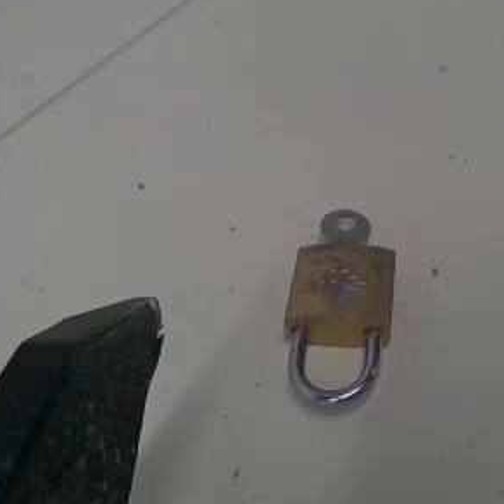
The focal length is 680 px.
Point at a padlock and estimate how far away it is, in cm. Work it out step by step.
Location: (340, 294)
Edge pixels: (289, 305), (391, 311)
Size in the image = sqrt((391 - 289)^2 + (311 - 305)^2) = 102 px
True size: about 2.3 cm
Distance from the camera = focal length * true size / size in the image = 680 * 2.3 / 102 = 15.3 cm
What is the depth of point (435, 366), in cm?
14.6
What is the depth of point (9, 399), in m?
0.067
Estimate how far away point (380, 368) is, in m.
0.147
